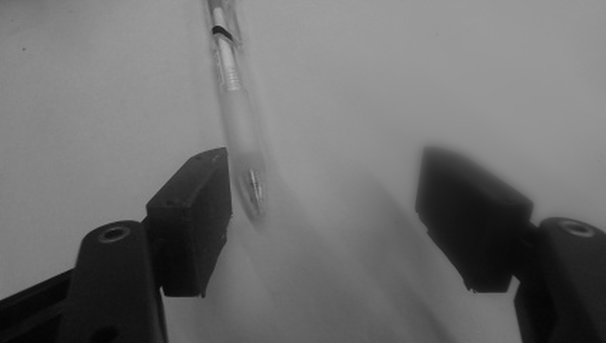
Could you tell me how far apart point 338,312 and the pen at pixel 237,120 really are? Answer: About 8.3 cm
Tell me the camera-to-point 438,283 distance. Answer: About 10.3 cm
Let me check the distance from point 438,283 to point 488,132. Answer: About 7.2 cm
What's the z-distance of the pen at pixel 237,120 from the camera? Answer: About 13.0 cm
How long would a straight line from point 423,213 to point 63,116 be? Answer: About 14.9 cm
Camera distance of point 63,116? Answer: About 13.2 cm
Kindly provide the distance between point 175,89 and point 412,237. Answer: About 11.9 cm
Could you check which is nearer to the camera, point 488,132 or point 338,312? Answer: Point 338,312
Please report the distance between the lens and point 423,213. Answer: About 9.4 cm
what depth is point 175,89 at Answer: About 14.1 cm
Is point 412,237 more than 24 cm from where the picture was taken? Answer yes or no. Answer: No
